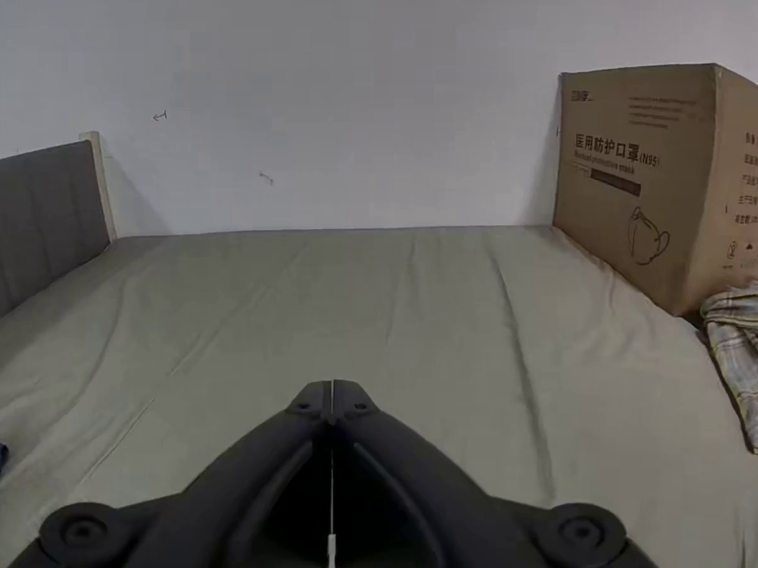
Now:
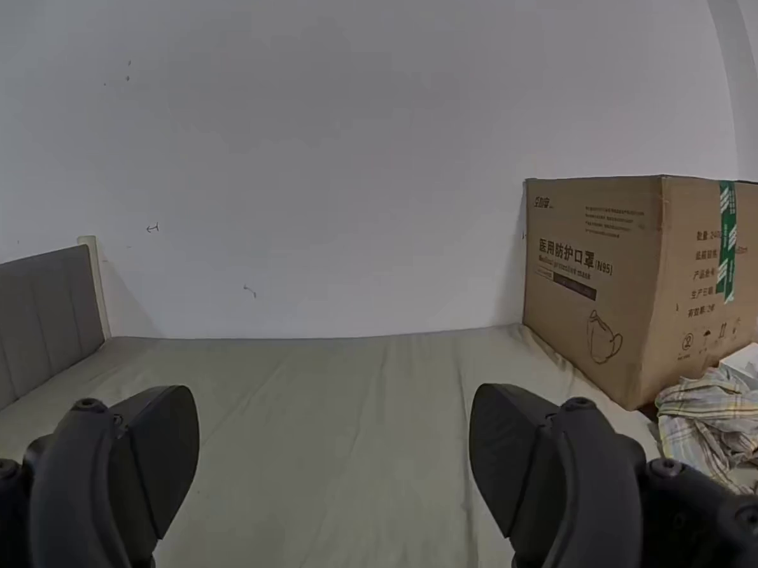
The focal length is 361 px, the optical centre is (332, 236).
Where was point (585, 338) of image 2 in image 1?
[625, 238]
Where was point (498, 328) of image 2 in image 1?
[528, 227]
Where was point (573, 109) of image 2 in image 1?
[609, 9]
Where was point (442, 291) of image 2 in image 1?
[472, 183]
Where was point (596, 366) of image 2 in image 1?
[637, 267]
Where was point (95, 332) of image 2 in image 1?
[99, 232]
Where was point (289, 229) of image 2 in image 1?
[309, 110]
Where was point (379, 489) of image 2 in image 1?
[423, 379]
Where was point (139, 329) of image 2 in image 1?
[147, 226]
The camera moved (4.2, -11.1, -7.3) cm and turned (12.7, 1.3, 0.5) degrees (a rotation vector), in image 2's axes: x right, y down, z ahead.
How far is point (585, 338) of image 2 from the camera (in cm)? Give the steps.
Match in image 1: (625, 238)
Lens distortion: too large to triangulate
Estimated depth ≈ 75.1 cm
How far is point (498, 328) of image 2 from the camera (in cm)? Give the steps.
Match in image 1: (528, 227)
Lens distortion: too large to triangulate
Estimated depth ≈ 110.3 cm
